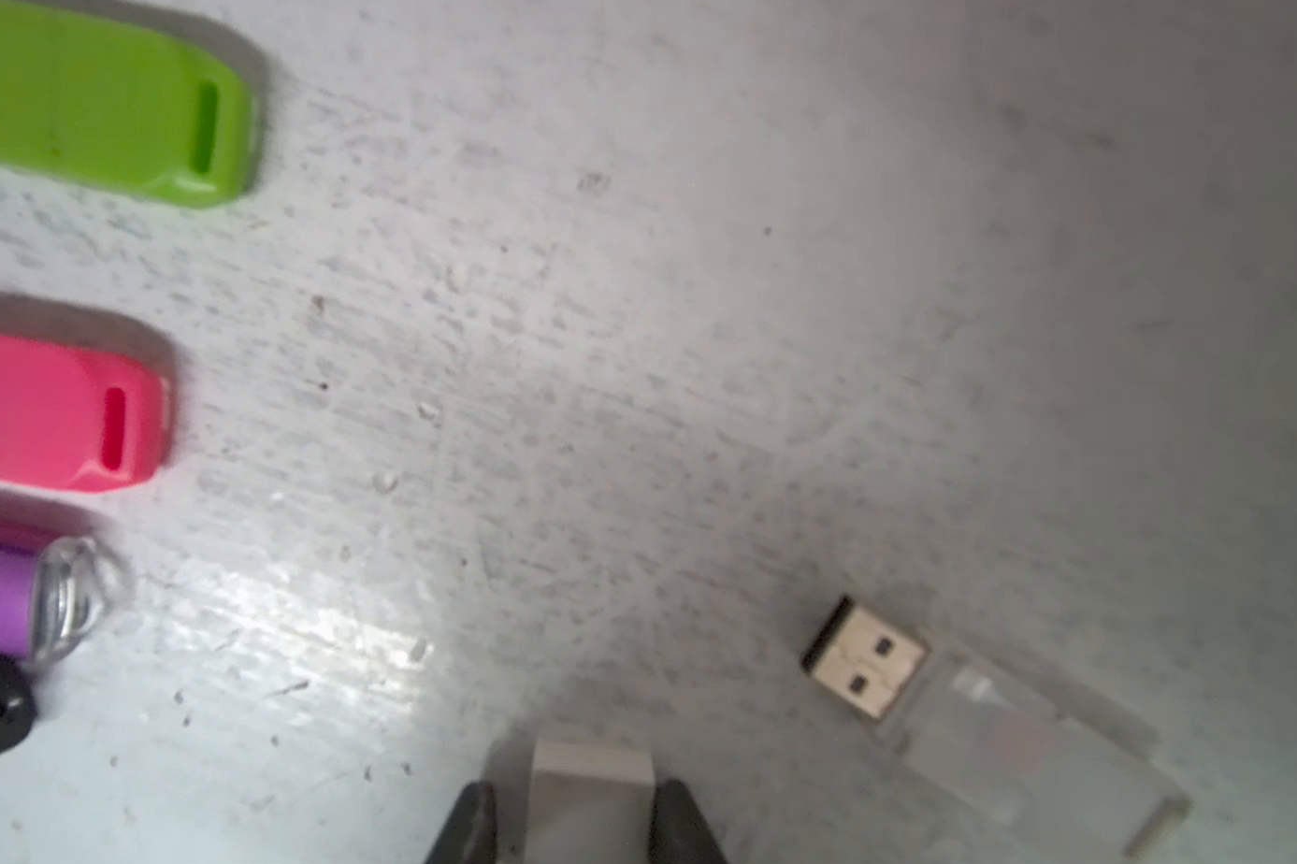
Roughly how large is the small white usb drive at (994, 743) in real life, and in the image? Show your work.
Actual span ≈ 5.3 cm
Opposite edges: (820, 634), (1155, 844)
Span in pixels = √((1155 - 820)² + (844 - 634)²) = 395 px
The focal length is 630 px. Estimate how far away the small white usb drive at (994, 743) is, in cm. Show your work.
Depth = focal length · actual span / span in pixels = 630 · 5.3 / 395 = 8.5 cm
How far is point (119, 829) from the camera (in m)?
0.100
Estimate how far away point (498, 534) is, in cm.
9.2
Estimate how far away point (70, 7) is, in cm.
8.3
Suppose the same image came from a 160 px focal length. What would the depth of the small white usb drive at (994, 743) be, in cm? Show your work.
Depth = focal length · actual span / span in pixels = 160 · 5.3 / 395 = 2.1 cm
